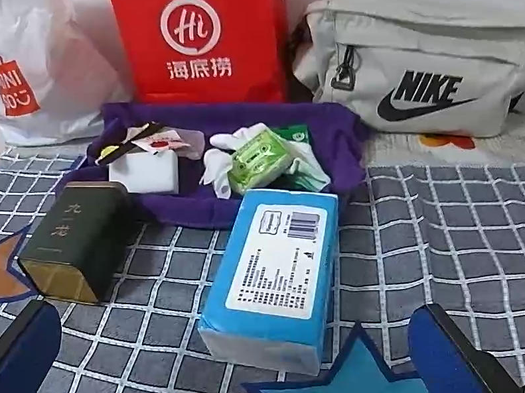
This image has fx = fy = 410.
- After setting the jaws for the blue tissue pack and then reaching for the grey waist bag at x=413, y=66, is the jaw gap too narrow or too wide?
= too narrow
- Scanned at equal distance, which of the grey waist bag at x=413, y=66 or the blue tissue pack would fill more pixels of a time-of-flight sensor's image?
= the grey waist bag
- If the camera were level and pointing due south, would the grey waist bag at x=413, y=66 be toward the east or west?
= west
